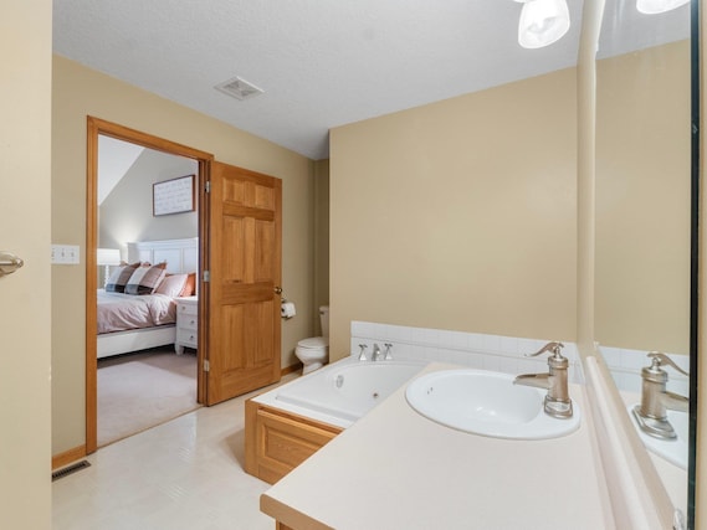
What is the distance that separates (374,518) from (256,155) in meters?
3.07

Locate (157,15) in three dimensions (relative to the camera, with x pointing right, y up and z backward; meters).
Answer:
(-0.95, 1.22, -1.62)

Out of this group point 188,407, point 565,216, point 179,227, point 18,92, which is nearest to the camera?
point 18,92

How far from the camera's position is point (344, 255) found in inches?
111

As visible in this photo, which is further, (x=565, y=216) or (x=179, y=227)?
(x=179, y=227)

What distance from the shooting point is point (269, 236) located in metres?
3.11

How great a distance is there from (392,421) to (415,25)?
1.83 meters

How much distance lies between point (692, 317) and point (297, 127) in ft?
9.78

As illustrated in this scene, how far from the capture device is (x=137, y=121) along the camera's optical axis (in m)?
2.26

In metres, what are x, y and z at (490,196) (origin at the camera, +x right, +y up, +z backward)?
(0.93, 0.46, -2.15)

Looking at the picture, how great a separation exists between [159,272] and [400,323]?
369 cm

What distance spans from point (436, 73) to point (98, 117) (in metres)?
2.13

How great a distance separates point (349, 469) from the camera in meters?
0.69

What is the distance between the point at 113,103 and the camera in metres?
2.15

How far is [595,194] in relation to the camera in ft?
3.04

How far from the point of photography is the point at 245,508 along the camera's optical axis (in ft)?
5.10

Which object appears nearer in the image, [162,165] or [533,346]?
[533,346]

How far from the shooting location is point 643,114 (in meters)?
0.46

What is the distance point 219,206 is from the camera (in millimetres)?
2650

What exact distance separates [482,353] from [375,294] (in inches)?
35.9

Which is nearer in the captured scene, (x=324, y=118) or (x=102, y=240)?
(x=324, y=118)

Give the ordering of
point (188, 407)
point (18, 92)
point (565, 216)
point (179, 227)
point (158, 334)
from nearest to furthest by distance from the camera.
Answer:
point (18, 92)
point (565, 216)
point (188, 407)
point (158, 334)
point (179, 227)

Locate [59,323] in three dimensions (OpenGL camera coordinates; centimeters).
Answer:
(-166, -33, -191)
